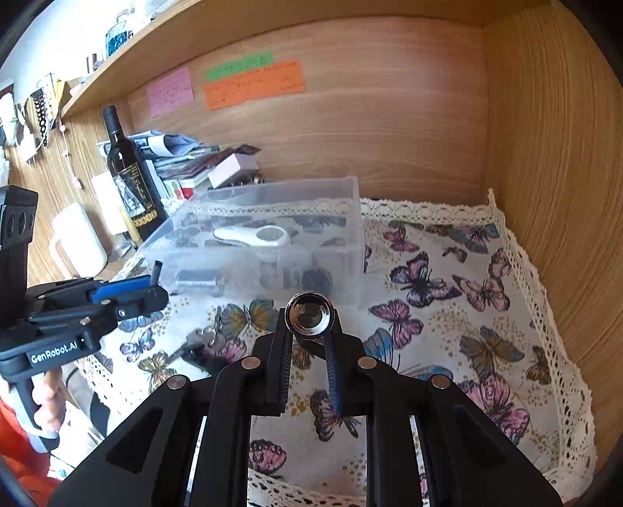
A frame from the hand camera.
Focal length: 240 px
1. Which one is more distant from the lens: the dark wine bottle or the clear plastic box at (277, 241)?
dark wine bottle
